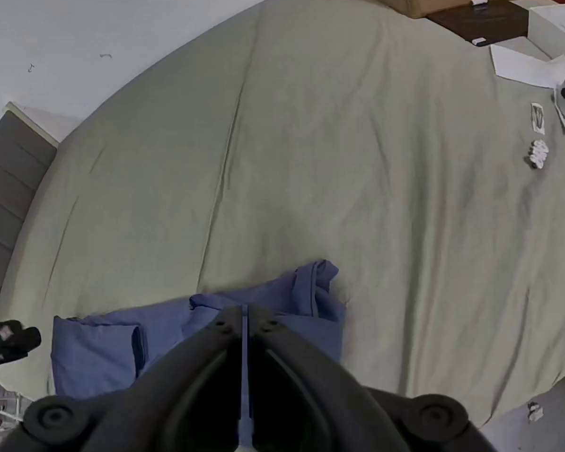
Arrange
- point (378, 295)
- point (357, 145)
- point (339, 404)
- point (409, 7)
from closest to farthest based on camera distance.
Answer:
point (339, 404), point (378, 295), point (357, 145), point (409, 7)

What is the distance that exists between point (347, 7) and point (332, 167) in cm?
51.2

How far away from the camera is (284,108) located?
39.9 centimetres

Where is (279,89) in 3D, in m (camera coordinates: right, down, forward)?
(0.000, -0.238, 0.429)

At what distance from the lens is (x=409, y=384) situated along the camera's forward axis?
0.192 meters

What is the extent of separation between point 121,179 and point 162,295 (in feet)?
1.065

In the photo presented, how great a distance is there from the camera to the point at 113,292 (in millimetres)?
356

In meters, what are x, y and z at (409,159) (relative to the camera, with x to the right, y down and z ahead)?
(0.147, -0.072, 0.283)

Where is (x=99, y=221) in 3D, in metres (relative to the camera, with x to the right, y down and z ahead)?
(-0.376, -0.002, 0.467)

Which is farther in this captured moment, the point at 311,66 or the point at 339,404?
the point at 311,66

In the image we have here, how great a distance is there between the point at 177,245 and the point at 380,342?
278 millimetres

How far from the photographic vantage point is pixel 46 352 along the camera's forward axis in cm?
35.8

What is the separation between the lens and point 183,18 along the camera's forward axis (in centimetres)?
75.6

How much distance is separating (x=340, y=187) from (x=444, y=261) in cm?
13.8

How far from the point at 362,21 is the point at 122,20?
2.892ft

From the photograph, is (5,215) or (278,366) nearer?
(278,366)

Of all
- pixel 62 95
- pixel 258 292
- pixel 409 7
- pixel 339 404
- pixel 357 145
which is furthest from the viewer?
pixel 62 95

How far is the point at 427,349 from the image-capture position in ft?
0.654

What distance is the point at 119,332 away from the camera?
30.4 centimetres

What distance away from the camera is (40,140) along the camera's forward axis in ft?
3.010

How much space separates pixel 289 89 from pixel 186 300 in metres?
0.369

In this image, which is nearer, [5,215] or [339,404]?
[339,404]

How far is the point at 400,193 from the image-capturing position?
27.1cm
